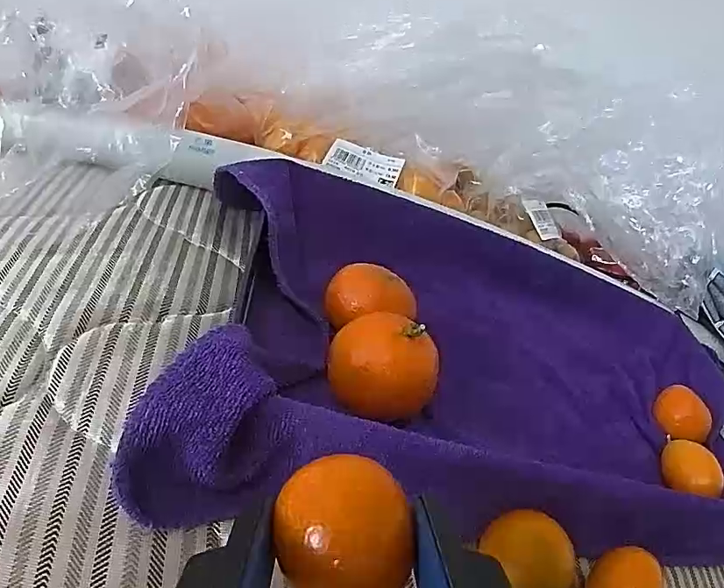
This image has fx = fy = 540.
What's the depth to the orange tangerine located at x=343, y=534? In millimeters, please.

Looks like 96 mm.

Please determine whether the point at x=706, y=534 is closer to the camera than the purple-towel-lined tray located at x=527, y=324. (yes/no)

yes

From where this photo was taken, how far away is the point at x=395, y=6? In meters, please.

0.425 m.

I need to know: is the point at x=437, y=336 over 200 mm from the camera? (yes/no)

yes

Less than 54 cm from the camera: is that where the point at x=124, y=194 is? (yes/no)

yes

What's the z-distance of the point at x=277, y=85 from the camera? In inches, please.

It's roughly 16.5 in from the lens.

